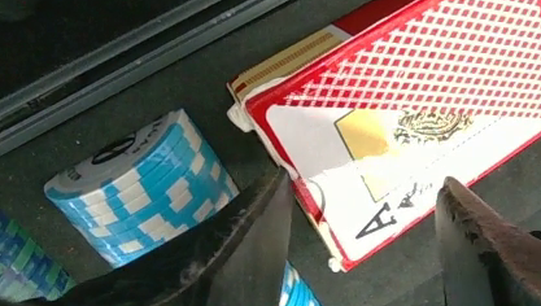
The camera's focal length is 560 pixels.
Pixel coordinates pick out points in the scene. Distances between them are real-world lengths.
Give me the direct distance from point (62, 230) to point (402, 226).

Around 9.6 centimeters, point to point.

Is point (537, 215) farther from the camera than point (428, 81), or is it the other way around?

I think point (537, 215).

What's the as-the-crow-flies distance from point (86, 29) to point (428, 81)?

approx 8.7 centimeters

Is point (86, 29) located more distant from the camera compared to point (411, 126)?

no

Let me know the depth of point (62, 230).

Its depth is about 16.1 centimeters.

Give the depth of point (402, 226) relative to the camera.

Roughly 17.3 centimeters from the viewpoint.

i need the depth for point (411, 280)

Roughly 20.1 centimeters.

